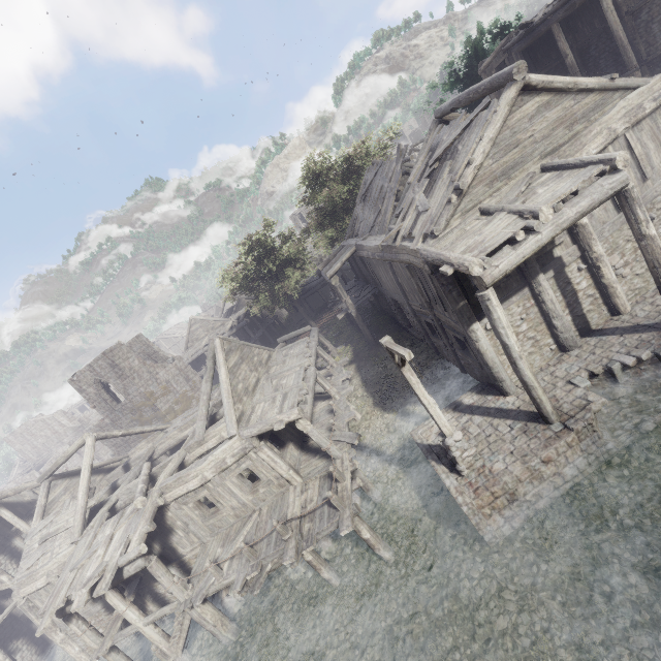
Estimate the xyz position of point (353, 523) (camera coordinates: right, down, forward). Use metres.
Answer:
(0.70, 5.77, 9.90)

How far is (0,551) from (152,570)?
17437 mm

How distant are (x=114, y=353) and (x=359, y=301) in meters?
21.3

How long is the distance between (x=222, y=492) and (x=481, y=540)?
373 inches

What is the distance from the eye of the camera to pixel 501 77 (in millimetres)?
9516

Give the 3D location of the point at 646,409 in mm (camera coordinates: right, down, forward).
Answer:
(8943, 2239, 9367)

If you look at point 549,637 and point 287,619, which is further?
point 287,619

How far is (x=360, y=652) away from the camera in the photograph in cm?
926

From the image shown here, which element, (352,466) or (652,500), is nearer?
(652,500)

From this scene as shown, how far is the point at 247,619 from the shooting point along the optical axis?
1256 centimetres

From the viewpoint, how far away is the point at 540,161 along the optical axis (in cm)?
1034

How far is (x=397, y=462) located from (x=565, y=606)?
6984mm

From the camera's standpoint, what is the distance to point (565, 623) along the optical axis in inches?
281

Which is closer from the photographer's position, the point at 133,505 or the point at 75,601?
the point at 75,601

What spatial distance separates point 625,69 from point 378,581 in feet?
103

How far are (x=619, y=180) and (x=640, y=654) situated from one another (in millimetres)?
10189

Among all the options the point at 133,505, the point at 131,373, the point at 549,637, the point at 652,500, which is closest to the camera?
the point at 549,637

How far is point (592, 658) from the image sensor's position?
6.51 m

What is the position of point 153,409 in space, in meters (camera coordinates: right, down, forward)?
(-15.32, 6.83, 28.58)

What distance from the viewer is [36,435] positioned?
1982 inches

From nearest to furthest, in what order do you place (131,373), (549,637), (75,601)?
(549,637) < (75,601) < (131,373)

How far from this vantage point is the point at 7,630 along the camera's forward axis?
62.0 ft

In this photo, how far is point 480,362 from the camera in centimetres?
1170
